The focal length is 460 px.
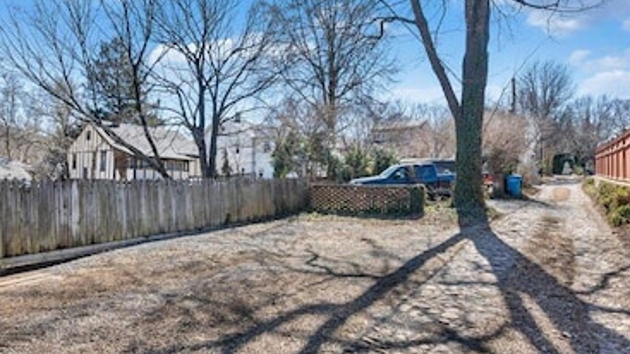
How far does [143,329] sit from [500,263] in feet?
15.6

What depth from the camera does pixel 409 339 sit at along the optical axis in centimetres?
355

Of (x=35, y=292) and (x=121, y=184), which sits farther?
(x=121, y=184)

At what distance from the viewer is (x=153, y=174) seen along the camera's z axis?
29.9 m

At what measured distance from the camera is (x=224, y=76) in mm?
15822

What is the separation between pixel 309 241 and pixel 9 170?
13838 mm

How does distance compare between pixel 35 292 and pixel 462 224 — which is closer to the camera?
pixel 35 292

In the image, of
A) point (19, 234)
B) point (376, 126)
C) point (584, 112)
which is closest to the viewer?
point (19, 234)

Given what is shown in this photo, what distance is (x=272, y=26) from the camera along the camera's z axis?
15.9 metres

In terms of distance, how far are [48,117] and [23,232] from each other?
13174 mm

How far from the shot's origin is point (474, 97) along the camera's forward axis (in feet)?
36.9

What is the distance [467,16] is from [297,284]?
8.85m

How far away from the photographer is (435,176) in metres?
16.9

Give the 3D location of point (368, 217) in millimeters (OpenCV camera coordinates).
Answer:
(1331, 1031, 11909)

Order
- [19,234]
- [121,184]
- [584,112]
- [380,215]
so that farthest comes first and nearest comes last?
[584,112], [380,215], [121,184], [19,234]

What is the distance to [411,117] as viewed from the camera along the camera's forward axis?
107ft

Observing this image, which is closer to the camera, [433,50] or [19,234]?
[19,234]

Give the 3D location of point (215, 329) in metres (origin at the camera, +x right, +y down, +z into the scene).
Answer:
(-0.78, 1.18, 3.55)

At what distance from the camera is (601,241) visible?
27.1ft

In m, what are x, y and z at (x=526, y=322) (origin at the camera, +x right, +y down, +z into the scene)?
(1.79, 1.24, 4.05)

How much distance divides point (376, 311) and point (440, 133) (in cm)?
2751

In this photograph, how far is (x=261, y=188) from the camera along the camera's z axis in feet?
40.7

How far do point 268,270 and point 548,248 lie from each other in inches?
183
